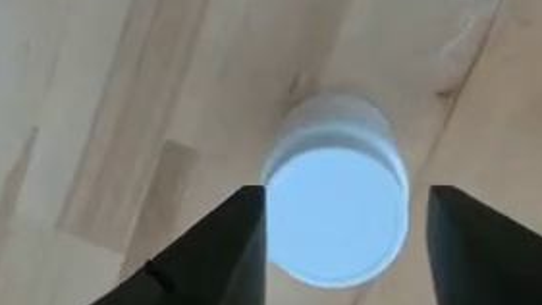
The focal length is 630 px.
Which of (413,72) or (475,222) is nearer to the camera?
(475,222)

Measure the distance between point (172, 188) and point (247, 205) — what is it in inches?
5.52

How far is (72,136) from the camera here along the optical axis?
23.5cm

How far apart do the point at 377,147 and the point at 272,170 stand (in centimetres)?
2.6

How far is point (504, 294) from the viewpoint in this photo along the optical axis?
0.248 ft

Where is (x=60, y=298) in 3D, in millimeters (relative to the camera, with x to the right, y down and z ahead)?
(-82, 56, 254)

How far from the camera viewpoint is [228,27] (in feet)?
0.704

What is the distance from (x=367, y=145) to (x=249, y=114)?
0.249 feet

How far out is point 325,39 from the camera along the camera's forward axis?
0.691 feet

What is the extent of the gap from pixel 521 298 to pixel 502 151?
0.152 metres

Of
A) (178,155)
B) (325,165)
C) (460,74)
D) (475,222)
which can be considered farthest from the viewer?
(178,155)

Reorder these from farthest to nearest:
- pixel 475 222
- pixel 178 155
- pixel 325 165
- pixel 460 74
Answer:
pixel 178 155, pixel 460 74, pixel 325 165, pixel 475 222

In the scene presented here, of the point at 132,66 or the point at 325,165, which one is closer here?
the point at 325,165

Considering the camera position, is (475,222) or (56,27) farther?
(56,27)

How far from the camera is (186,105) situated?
0.737 feet

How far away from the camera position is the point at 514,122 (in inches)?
8.25

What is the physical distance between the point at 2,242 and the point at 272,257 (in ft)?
0.465

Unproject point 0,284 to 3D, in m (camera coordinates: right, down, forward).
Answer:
(-0.106, 0.052, 0.256)

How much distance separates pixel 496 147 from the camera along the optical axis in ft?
0.697

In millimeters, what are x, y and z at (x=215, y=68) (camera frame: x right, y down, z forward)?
(-19, -29, 219)

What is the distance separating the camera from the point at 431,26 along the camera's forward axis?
0.205 metres

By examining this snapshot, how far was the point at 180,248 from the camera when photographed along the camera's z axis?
82 millimetres

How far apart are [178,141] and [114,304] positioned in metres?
0.163
